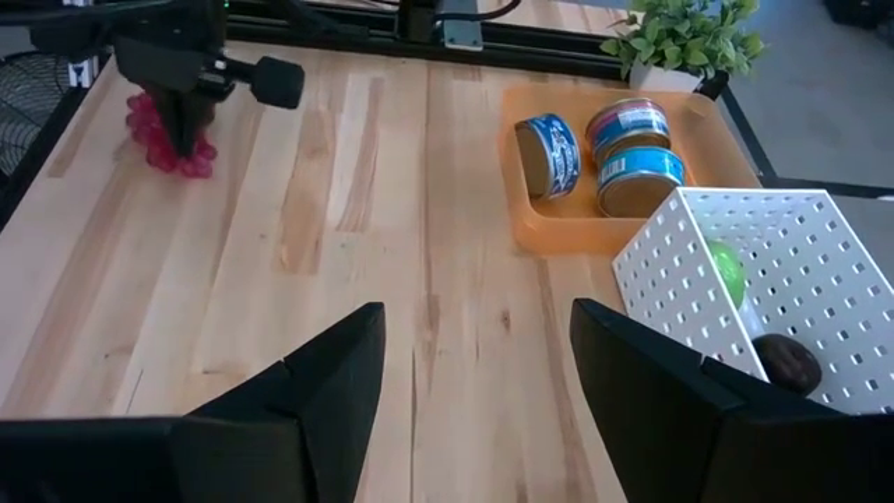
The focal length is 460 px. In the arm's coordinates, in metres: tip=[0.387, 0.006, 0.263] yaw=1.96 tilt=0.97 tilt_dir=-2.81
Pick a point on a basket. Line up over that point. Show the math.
Basket: at (756, 266)
Where the gripper would land: (428, 484)
Error right in the picture ≈ 0.317 m
Error up in the picture ≈ 0.193 m
Picture right, in the arm's axes = (cos(yaw), sin(yaw)) = (cos(1.96), sin(1.96)) = (-0.379, 0.925)
Picture up, in the arm's axes = (-sin(yaw), cos(yaw)) = (-0.925, -0.379)
Move = error right · picture right + error up · picture up = 0.317 · (-0.379, 0.925) + 0.193 · (-0.925, -0.379) = (-0.299, 0.220) m
Goal = tip + move = (0.387, 0.006) + (-0.299, 0.220) = (0.088, 0.226) m
Distance to move = √((-0.299)² + 0.220²) = 0.371 m
Lined up to begin with (within 0.02 m)? 0.371 ≥ 0.02, so no
